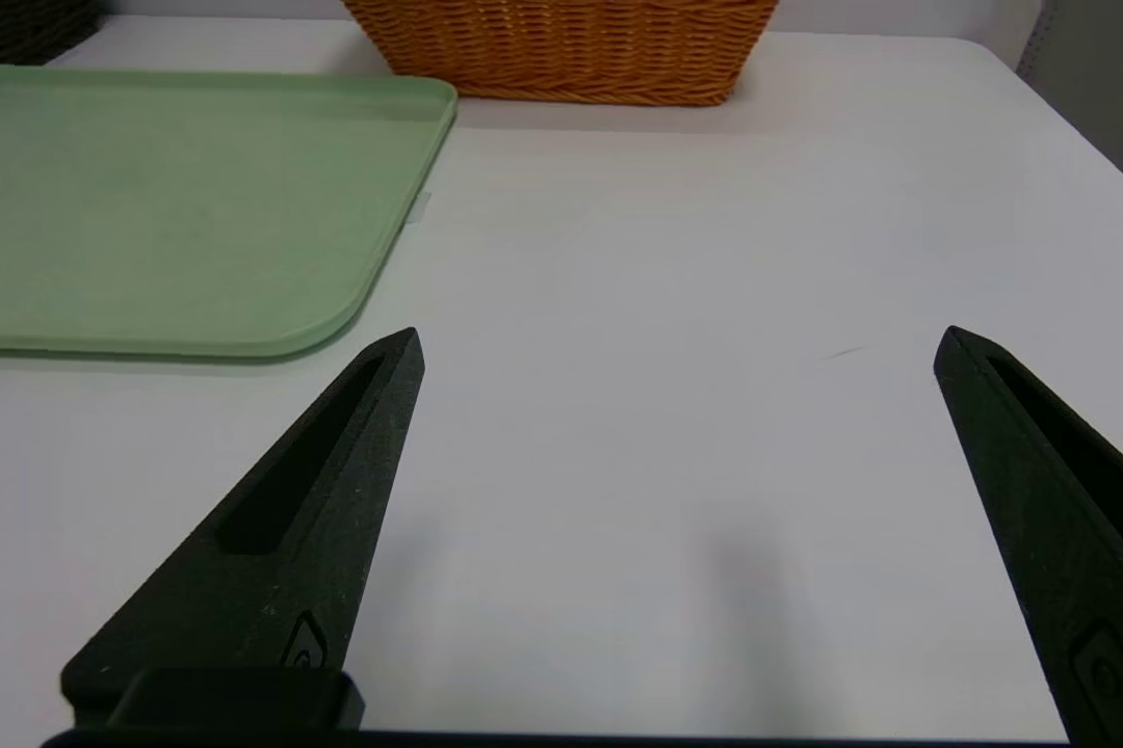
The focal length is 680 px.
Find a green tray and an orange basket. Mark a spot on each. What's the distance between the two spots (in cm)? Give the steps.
Green tray: pixel (181, 201), depth ≈ 33.9 cm
Orange basket: pixel (652, 53), depth ≈ 41.6 cm
Gap across the image ≈ 26.6 cm
Depth gap = 41.6 - 33.9 = 7.7 cm
Total distance = √(gap across the image² + depth gap²) = √(26.6² + 7.7²) = 27.7 cm
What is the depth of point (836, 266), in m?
0.319
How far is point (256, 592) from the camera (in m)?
0.067
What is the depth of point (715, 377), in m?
0.263
